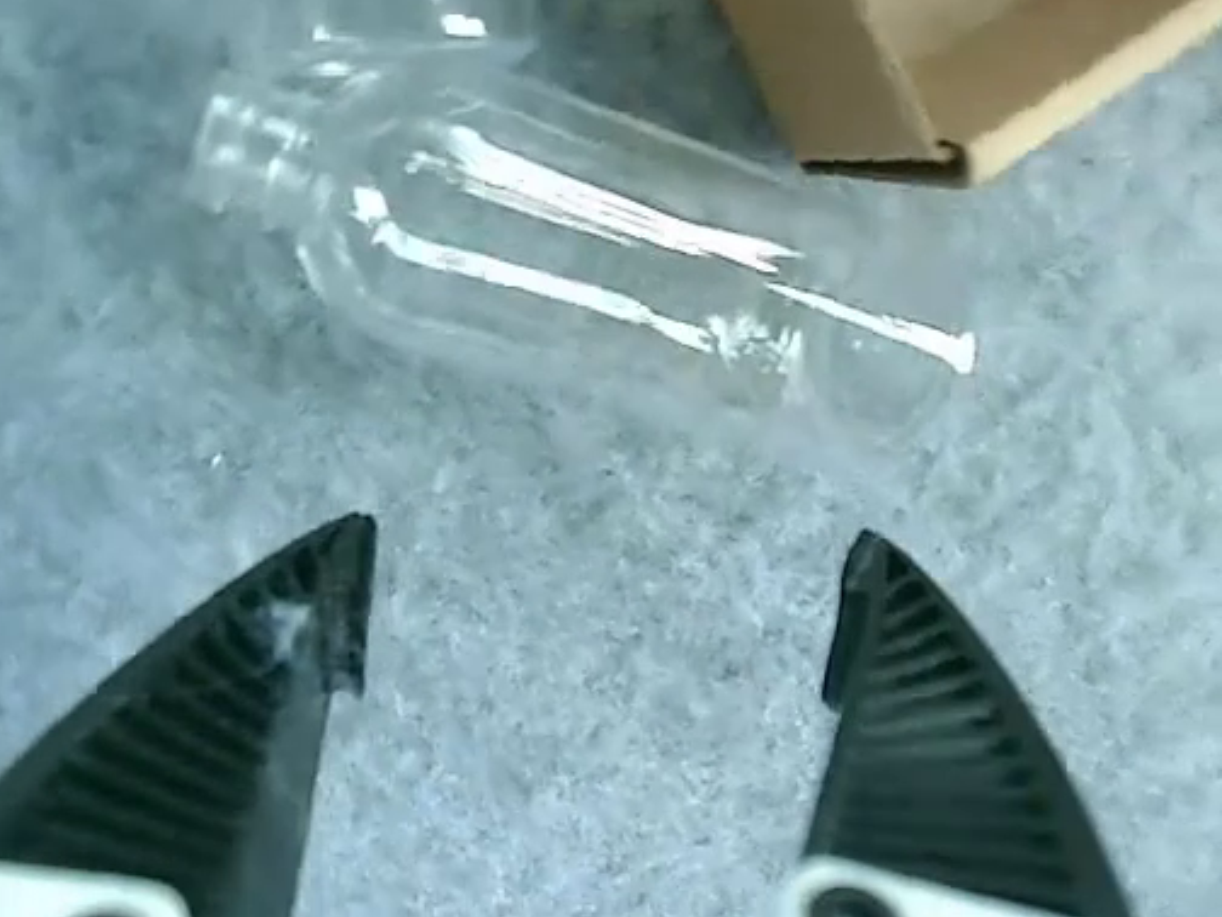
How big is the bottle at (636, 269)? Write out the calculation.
Real span ~ 13.7 cm
Endpoints: (201, 125), (953, 375)
Apparent span = sqrt((953 - 201)**2 + (375 - 125)**2) = 792 px
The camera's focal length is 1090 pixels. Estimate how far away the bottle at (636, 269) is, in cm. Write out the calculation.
Distance = focal length * real span / apparent span = 1090 * 13.7 / 792 = 18.9 cm
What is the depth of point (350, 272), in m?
0.168
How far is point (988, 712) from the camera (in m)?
0.093
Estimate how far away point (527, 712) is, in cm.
18.9
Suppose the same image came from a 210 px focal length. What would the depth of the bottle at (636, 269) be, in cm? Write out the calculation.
Distance = focal length * real span / apparent span = 210 * 13.7 / 792 = 3.6 cm
